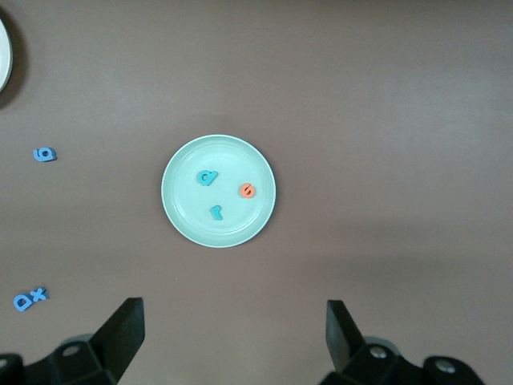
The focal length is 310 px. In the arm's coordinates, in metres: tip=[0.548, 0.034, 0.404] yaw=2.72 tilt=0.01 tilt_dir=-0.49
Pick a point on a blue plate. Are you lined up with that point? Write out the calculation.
Blue plate: at (207, 206)
Spot straight below the gripper: (251, 201)
Gap right in the picture ≈ -0.080 m
Gap up in the picture ≈ -0.009 m
Picture right, in the arm's axes = (cos(yaw), sin(yaw)) = (cos(2.72), sin(2.72)) = (-0.912, 0.409)
Picture up, in the arm's axes = (-sin(yaw), cos(yaw)) = (-0.409, -0.912)
Move = gap right × picture right + gap up × picture up = -0.080 × (-0.912, 0.409) + (-0.009) × (-0.409, -0.912) = (0.077, -0.025) m
Goal = tip + move = (0.548, 0.034) + (0.077, -0.025) = (0.625, 0.009) m
Length of the move = √(0.077² + (-0.025)²) = 0.081 m
Lined up (within 0.02 m)? 0.081 ≥ 0.02, so no
